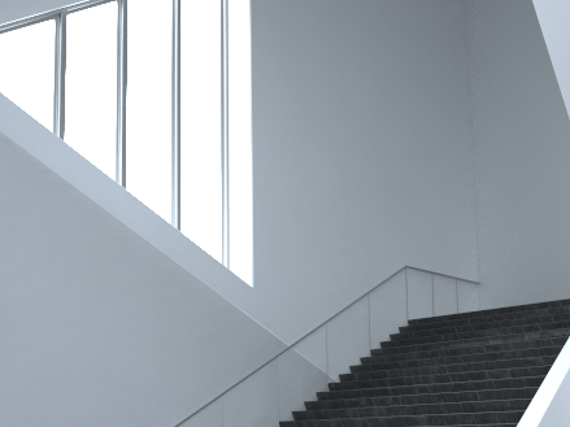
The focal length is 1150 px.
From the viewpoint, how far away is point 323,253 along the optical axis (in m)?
20.9

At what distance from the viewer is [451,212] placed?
25.4 metres

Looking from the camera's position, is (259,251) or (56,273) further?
(259,251)

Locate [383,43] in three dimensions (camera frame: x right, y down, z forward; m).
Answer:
(2.04, -3.51, 23.80)

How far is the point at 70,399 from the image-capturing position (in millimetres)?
15396

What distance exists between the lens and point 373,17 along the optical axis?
23562 mm

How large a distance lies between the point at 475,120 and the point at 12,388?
1511 cm

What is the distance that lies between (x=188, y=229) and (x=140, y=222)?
76.0 inches

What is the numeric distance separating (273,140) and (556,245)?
7707 mm

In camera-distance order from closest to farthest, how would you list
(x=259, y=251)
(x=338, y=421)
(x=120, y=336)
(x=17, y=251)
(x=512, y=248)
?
(x=17, y=251)
(x=120, y=336)
(x=338, y=421)
(x=259, y=251)
(x=512, y=248)

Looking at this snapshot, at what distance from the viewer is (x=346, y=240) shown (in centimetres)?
2160

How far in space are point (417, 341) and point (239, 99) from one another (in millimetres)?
5669

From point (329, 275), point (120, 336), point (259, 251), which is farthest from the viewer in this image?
point (329, 275)

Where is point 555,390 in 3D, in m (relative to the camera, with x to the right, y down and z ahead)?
(2.93, 1.91, 12.37)

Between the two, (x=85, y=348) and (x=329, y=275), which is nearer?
(x=85, y=348)

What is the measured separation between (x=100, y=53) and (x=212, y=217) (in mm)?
3418

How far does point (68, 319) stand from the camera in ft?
51.0

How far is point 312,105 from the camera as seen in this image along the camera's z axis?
21230 millimetres

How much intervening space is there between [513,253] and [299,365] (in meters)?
7.54

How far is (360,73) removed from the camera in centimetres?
2284

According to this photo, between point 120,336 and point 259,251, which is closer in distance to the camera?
point 120,336

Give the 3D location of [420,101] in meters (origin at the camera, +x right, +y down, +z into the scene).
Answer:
(2.92, -2.41, 24.81)

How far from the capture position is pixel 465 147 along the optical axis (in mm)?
26398
